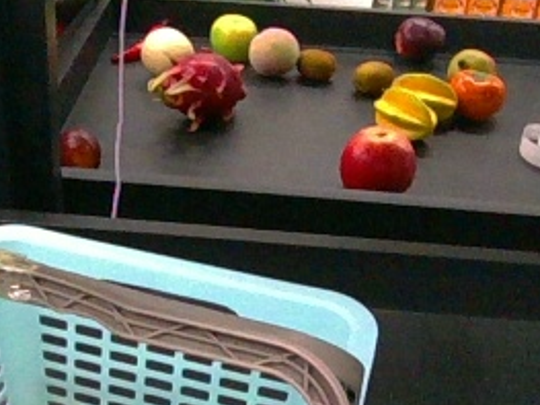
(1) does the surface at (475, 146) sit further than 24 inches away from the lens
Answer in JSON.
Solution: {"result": true}
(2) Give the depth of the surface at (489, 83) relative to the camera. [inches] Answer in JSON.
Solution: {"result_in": 51.3}
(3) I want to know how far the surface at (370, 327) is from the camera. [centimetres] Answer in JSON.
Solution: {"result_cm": 51.1}
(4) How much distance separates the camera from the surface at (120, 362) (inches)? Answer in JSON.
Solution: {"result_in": 23.0}
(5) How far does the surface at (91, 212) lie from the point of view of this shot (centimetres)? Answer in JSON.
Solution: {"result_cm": 91.6}
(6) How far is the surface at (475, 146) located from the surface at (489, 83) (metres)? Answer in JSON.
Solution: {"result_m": 0.119}
